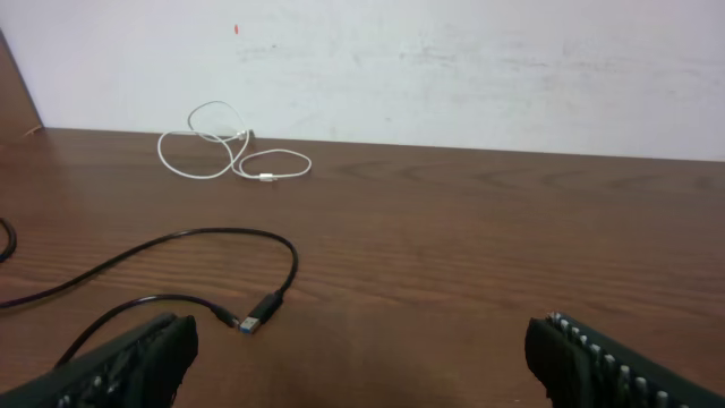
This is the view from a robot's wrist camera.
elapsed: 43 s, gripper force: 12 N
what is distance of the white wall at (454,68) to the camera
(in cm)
54.9 centimeters
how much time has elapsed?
43 s have elapsed.
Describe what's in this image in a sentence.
A brown wood-grain tabletop against a white wall holds a loosely coiled white cable and black cables, one with a USB plug, with two black gripper fingers at the bottom corners.
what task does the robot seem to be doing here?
It looks like it may be about to handle the cables on the table, but the exact task isn't clear.
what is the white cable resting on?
The white cable is on the brown wooden tabletop.
